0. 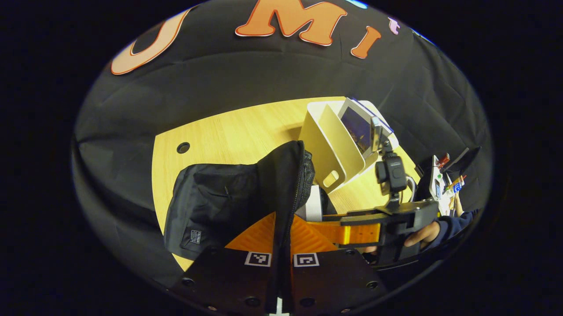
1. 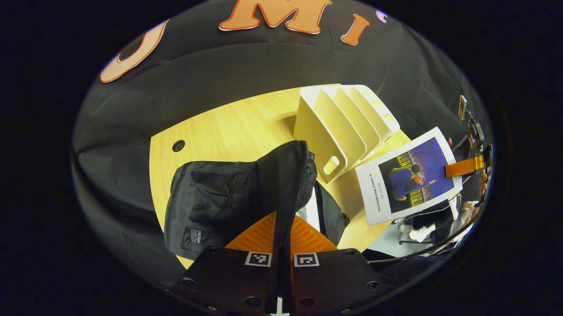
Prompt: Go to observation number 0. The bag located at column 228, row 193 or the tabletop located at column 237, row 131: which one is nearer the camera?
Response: bag

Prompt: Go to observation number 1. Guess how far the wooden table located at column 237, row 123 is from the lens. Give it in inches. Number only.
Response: 19.4

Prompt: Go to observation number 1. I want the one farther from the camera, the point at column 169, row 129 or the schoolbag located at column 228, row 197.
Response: point at column 169, row 129

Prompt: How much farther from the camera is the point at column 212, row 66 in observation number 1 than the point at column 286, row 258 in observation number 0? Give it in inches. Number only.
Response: 9.5

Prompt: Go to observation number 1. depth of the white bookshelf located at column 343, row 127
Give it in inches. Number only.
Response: 13.0

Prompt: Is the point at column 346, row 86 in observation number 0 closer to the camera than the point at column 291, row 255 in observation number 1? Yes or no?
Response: no

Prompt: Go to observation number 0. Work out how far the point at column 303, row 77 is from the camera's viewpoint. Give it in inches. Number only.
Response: 20.0

